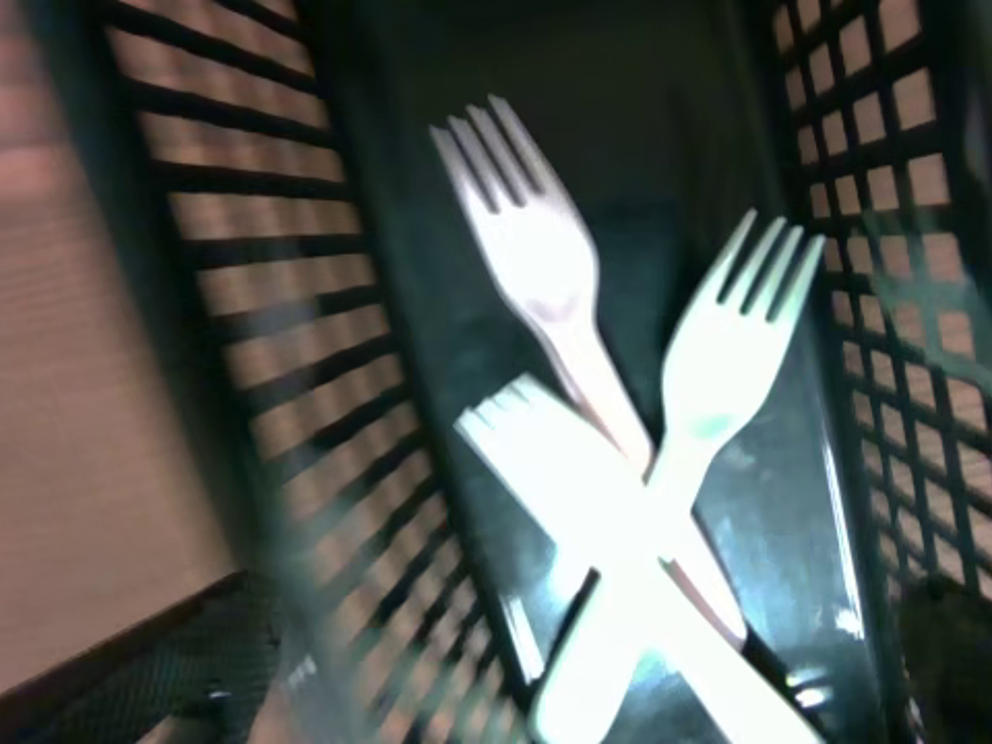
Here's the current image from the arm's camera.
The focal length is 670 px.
Need to know: does aligning with the black basket near (842,112) require a leftward move of the jaws?

No.

